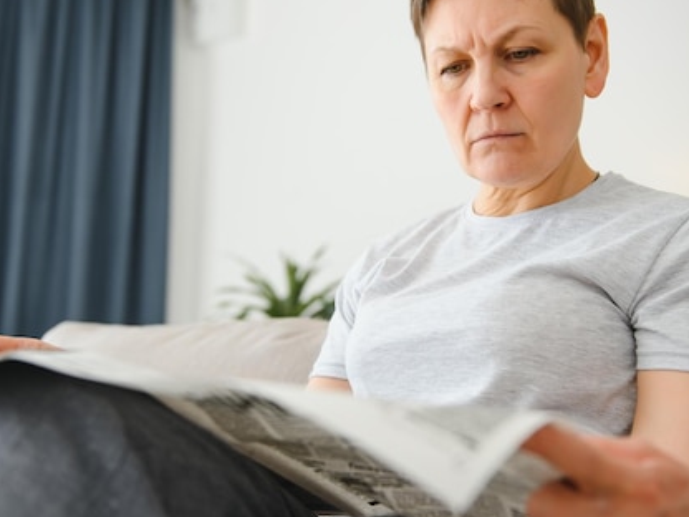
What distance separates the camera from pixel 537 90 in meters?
0.99

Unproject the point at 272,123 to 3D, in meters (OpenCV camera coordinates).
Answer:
(-0.32, -0.60, 3.85)

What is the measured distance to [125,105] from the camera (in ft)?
12.6

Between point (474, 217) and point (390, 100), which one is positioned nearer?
point (474, 217)

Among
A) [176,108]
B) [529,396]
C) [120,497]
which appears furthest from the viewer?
[176,108]

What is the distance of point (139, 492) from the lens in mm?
526

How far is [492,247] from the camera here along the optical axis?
39.6 inches

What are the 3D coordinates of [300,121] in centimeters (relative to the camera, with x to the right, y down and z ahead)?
(-19, -59, 375)

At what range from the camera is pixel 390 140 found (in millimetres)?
3425

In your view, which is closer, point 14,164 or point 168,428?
point 168,428

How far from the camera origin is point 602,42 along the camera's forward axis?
1076 millimetres

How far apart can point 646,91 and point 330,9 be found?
1.43 meters

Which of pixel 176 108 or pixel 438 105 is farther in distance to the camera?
pixel 176 108

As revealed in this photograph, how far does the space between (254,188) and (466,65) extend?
2900 mm

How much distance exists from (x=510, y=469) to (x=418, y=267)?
592mm

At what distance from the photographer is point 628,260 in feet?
2.83

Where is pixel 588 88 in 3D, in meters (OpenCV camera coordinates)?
(0.30, -0.21, 1.06)

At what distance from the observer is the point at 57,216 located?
361cm

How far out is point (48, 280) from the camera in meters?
3.58

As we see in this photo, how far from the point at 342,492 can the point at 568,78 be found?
0.54 meters

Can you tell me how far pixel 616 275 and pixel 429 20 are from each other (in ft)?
1.34

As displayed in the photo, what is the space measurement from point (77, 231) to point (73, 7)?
38.2 inches

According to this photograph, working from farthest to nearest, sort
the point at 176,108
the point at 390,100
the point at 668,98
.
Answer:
the point at 176,108 > the point at 390,100 > the point at 668,98
